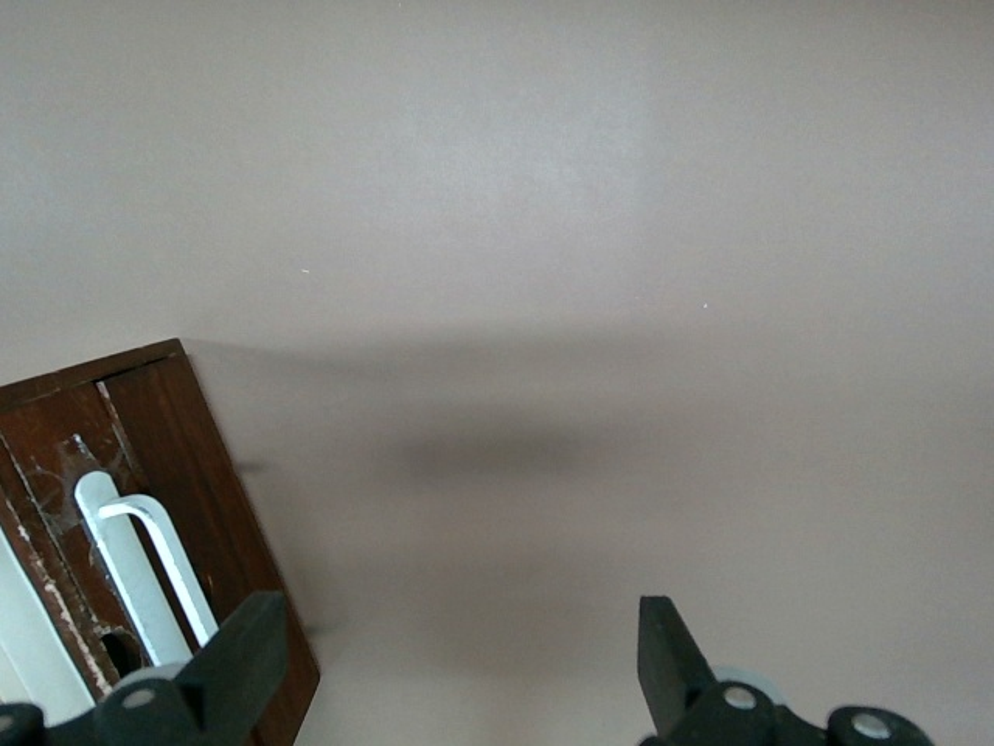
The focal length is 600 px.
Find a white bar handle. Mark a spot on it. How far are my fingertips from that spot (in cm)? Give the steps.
Where the fingertips would meet: at (457, 575), depth ≈ 16.3 cm
White bar handle: at (140, 568), depth ≈ 38.4 cm
Forward = object depth − fingertip depth = 38.4 − 16.3 = 22.1 cm
Right of the fingertips ≈ -22.0 cm
Down from the fingertips ≈ 6.7 cm
Straight-line distance = √(forward² + right² + down²) = √(22.1² + (-22.0)² + 6.7²) = 31.9 cm
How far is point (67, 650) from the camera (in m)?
0.337
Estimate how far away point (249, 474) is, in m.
0.540
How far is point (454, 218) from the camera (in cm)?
48.1
